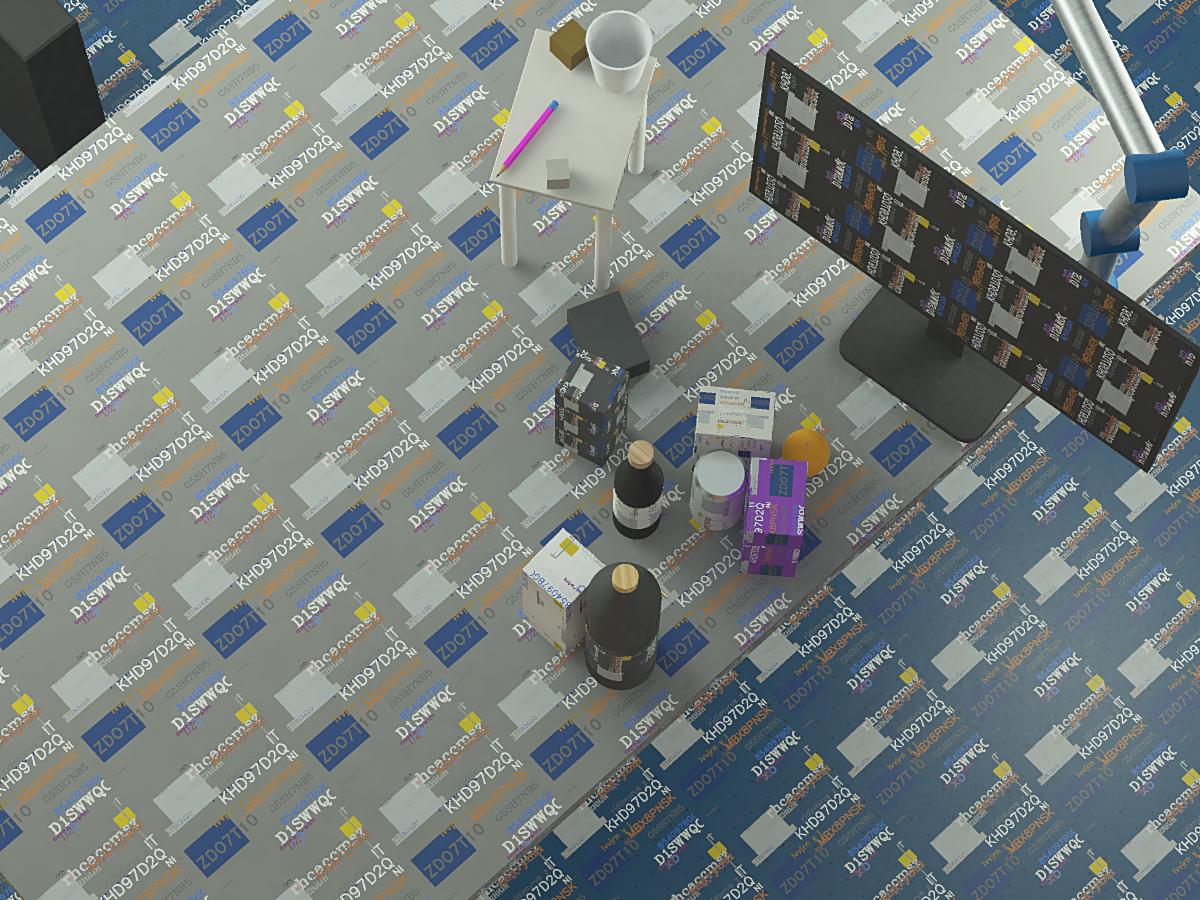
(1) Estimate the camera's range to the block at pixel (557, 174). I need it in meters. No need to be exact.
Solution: 3.9 metres
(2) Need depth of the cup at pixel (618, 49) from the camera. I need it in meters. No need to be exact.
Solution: 4.0 metres
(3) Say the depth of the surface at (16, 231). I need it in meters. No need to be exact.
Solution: 4.2 metres
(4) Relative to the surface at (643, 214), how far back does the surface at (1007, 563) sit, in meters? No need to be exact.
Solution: 0.8 metres
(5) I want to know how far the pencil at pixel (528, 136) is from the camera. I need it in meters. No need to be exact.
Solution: 4.0 metres
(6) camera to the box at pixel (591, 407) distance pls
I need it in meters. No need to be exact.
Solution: 4.0 metres
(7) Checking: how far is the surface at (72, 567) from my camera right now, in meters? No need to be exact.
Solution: 4.1 metres
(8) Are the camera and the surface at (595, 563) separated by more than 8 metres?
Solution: no
